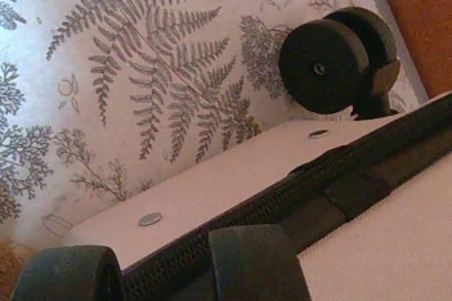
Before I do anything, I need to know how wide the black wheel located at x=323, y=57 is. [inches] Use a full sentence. To fit around the black wheel located at x=323, y=57, the fingers should spread 2.1 inches.
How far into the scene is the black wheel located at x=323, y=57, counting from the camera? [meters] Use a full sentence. Measured from the camera, the black wheel located at x=323, y=57 is 0.295 meters away.
